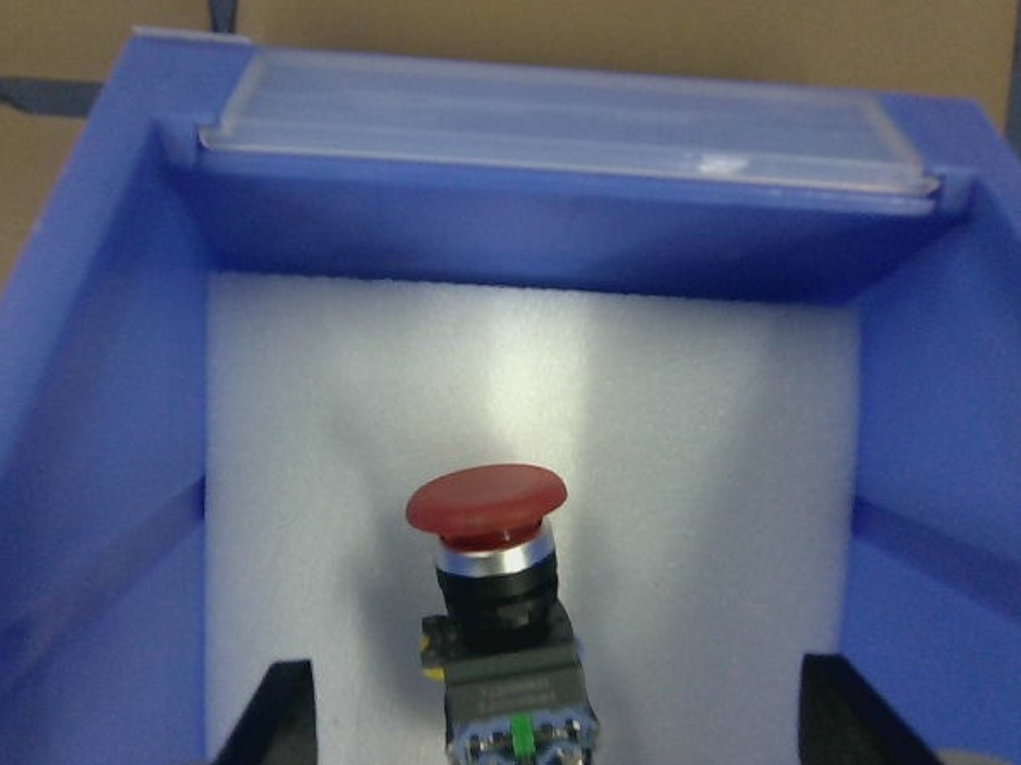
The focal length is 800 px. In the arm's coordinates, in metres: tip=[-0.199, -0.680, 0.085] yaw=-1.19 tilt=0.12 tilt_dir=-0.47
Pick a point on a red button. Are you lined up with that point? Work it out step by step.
Red button: pixel (495, 621)
Where the gripper would land: (536, 635)
Gap right in the picture ≈ -0.009 m
Gap up in the picture ≈ 0.004 m
Picture right, in the arm's axes = (cos(yaw), sin(yaw)) = (cos(-1.19), sin(-1.19)) = (0.372, -0.928)
Picture up, in the arm's axes = (-sin(yaw), cos(yaw)) = (0.928, 0.372)
Move = gap right * picture right + gap up * picture up = -0.009 * (0.372, -0.928) + 0.004 * (0.928, 0.372) = (0.000, 0.010) m
Target = tip + move = (-0.199, -0.680) + (0.000, 0.010) = (-0.199, -0.670) m
Distance to move = sqrt(0.000^2 + 0.010^2) = 0.010 m
Lined up (within 0.02 m)? 0.010 < 0.02, so yes
